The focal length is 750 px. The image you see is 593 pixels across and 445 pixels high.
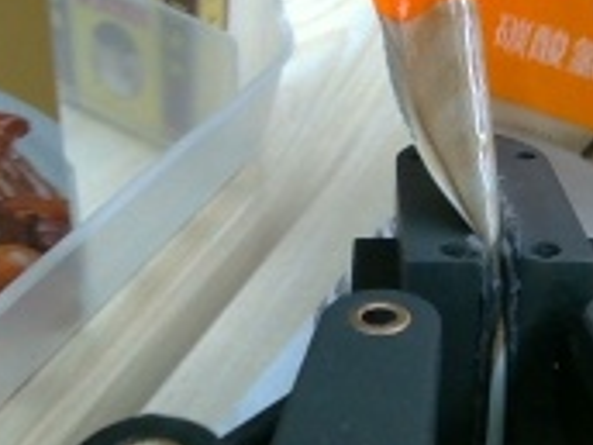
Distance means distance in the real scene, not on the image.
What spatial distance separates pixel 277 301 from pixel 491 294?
0.549 ft

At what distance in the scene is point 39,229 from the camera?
0.200m

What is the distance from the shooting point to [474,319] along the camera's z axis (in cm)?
8.0

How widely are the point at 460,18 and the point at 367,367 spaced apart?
0.146 ft

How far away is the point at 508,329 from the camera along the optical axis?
0.081 metres

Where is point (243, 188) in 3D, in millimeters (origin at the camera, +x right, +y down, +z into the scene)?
(-18, -13, 279)

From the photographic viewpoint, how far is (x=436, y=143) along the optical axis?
0.294 feet

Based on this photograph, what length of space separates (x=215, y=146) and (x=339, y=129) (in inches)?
3.29

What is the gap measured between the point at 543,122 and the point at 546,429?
0.214ft

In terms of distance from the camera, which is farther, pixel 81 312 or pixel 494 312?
pixel 81 312

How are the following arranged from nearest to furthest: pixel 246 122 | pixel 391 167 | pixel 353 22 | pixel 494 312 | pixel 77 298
pixel 494 312
pixel 77 298
pixel 246 122
pixel 391 167
pixel 353 22

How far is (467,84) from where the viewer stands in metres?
0.087

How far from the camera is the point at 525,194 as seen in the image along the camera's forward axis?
0.301ft

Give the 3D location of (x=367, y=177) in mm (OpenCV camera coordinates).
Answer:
(28, -18, 290)

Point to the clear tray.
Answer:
[101, 239]

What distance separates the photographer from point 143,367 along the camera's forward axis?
22.6 centimetres

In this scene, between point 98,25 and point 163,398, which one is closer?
point 163,398

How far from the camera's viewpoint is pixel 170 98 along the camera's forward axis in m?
0.265
